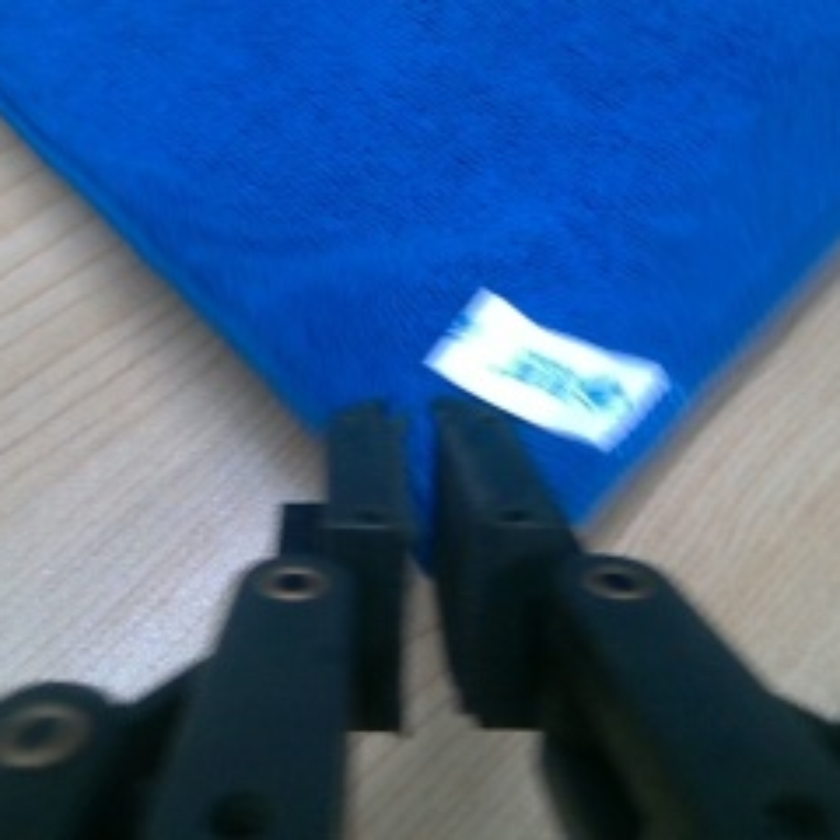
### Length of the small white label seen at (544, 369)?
3.7 cm.

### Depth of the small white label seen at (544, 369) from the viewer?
13.3 cm.

